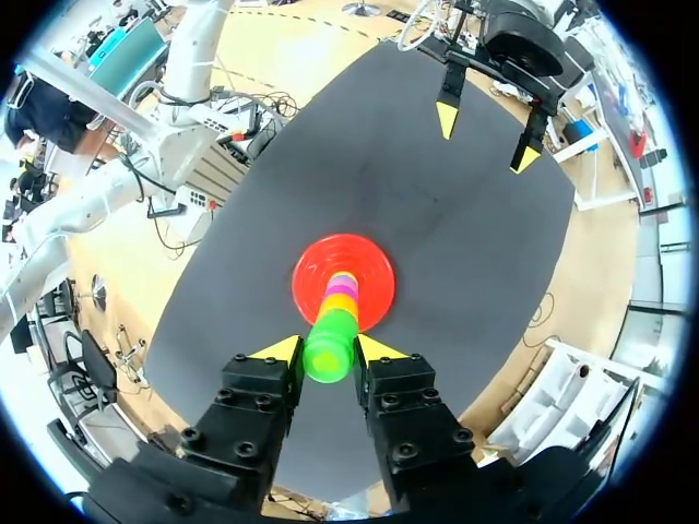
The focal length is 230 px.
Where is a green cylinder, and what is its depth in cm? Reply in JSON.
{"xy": [329, 348], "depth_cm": 11.4}
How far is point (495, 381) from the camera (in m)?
1.053
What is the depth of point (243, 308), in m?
0.409
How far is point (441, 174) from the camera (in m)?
0.381
